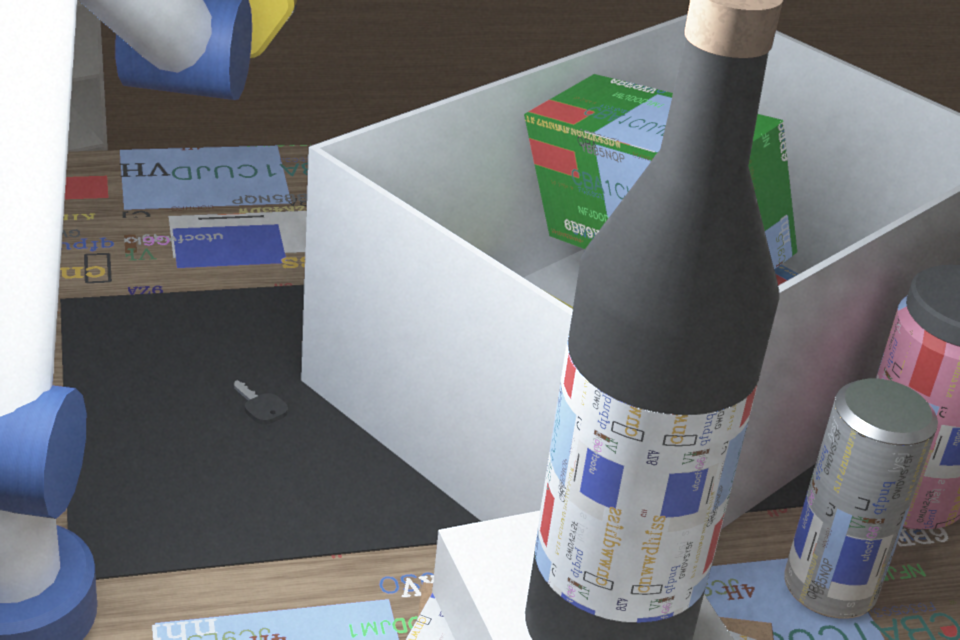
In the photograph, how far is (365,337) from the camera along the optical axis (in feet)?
2.901

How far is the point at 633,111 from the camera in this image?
3.091ft

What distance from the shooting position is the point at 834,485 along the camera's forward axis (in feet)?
2.564

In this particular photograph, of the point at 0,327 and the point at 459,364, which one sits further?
the point at 459,364

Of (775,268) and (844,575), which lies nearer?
(844,575)

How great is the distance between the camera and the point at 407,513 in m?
0.863

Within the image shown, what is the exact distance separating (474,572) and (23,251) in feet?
0.820

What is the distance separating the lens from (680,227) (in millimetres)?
525

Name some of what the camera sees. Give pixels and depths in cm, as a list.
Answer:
- bottle [662,359]: 53.9 cm

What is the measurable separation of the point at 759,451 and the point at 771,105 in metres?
0.322

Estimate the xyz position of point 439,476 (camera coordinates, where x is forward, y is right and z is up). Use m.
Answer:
(0.879, -0.024, -0.092)

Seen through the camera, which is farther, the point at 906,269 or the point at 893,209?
the point at 893,209

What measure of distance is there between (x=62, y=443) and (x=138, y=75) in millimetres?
267

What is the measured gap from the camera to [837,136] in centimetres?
104.7

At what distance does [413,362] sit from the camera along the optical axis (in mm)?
857

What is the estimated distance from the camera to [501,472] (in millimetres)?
833

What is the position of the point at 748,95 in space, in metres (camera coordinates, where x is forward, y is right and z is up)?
(0.505, 0.091, 0.076)

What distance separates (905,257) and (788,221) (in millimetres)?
78
